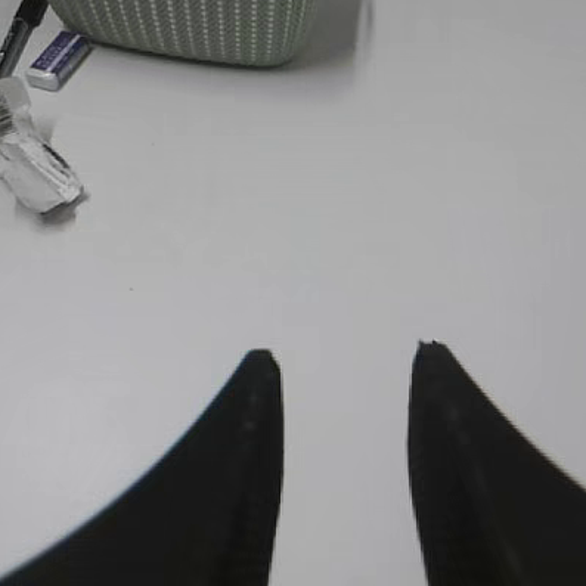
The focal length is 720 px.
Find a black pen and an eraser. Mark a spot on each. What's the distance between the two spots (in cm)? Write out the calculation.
Black pen: at (33, 6), depth ~ 52.5 cm
Eraser: at (65, 53), depth ~ 48.9 cm
Offset in the image plane ~ 5.7 cm
Depth offset = 52.5 - 48.9 = 3.6 cm
Total distance = sqrt(offset in the image plane**2 + depth offset**2) = sqrt(5.7**2 + 3.6**2) = 6.7 cm
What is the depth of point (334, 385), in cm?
36.8
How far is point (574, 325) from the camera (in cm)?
40.5
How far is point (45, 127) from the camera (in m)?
0.46
